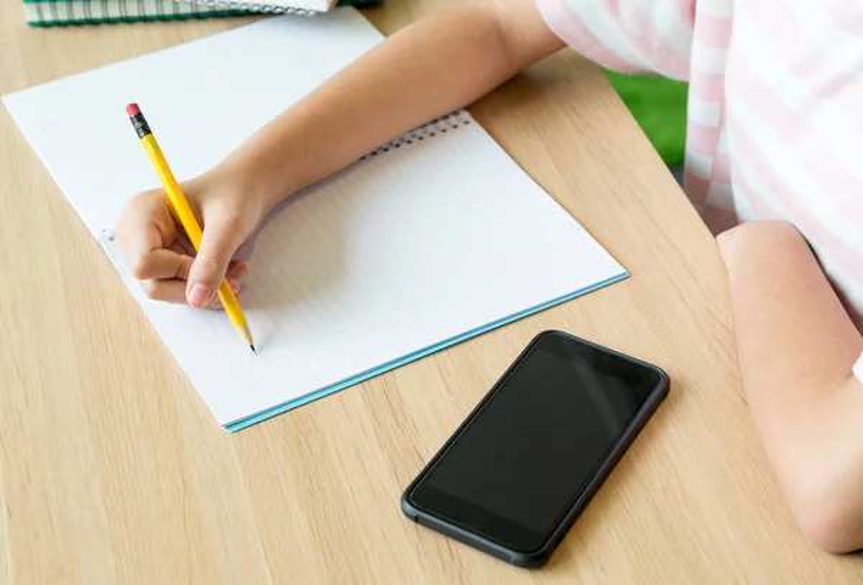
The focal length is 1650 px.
[INFO] distance from the black smartphone seen at column 537, row 449 to the yellow pencil seen at column 187, row 216 (centimeters): 22.0
[INFO] estimated width of the phone case (centimeters): 6.3
[INFO] the white paper page seen at column 384, row 272 measured length (centimeters): 19.9
[INFO] the black smartphone est. width (centimeters): 6.3
